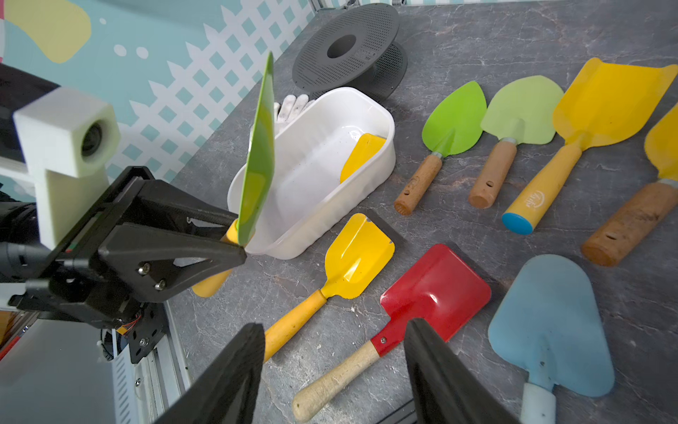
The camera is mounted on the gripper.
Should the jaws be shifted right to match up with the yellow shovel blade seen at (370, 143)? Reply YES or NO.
YES
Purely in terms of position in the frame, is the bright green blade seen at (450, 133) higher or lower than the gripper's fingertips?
The bright green blade seen at (450, 133) is higher in the frame.
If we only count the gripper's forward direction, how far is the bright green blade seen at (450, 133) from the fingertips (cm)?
Still 25.8 centimetres.
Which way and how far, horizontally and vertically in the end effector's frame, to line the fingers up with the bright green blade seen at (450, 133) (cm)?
Shift 15.1 centimetres to the right and 2.7 centimetres up.
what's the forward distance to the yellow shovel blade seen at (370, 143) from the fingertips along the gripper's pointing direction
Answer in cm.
Roughly 28.3 centimetres ahead of the tips.
